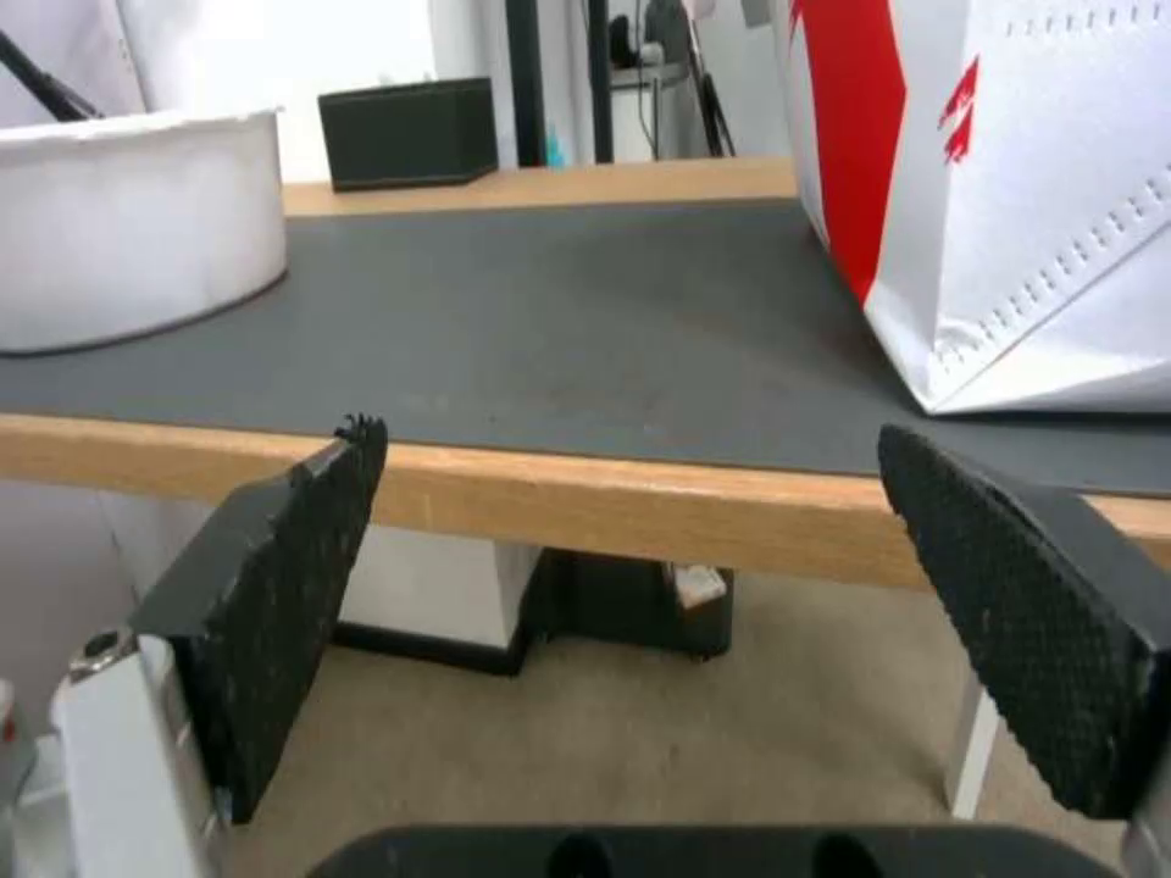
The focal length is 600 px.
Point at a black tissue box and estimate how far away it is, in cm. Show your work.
Position in the image: (392, 135)
Edges: (326, 144), (495, 128)
Span in the image = sqrt((495 - 326)^2 + (144 - 128)^2) = 170 px
Physical span ≈ 23.0 cm
Depth = focal length * physical span / span in the image = 600 * 23.0 / 170 = 81.2 cm
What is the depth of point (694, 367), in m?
0.297
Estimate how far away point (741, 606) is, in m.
1.316
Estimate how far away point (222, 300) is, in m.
0.415
